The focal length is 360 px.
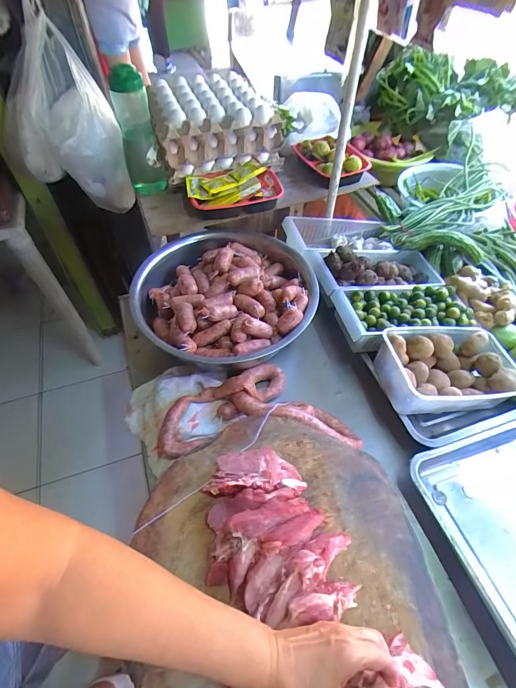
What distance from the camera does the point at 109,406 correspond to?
1.506 meters

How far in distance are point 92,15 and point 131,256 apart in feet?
6.062

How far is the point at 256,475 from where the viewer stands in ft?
1.712

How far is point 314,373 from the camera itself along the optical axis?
790mm

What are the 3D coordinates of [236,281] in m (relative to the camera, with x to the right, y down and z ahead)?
(-0.044, -0.130, 0.750)

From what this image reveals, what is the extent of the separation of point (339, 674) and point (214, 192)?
848 millimetres

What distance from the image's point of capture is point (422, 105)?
112.0 cm

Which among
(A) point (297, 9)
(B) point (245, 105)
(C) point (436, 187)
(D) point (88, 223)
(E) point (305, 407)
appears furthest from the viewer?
(A) point (297, 9)

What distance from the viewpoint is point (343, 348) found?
77.7 centimetres

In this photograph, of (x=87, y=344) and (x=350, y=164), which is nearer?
(x=350, y=164)

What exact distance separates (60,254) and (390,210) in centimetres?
113.5

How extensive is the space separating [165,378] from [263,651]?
482mm

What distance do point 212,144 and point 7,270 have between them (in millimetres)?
1221

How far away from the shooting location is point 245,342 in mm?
670

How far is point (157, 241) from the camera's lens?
85.8cm

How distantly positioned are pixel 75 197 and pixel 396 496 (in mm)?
1161

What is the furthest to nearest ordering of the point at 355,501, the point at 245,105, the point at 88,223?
the point at 88,223
the point at 245,105
the point at 355,501

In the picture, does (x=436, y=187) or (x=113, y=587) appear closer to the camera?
(x=113, y=587)

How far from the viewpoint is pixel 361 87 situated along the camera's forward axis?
1161 mm

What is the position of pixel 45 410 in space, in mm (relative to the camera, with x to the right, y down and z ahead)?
(-864, 269, 1482)

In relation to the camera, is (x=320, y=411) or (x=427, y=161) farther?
(x=427, y=161)

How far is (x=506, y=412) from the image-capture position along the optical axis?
660 millimetres

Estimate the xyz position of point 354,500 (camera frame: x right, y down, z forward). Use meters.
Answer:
(0.139, 0.226, 0.528)
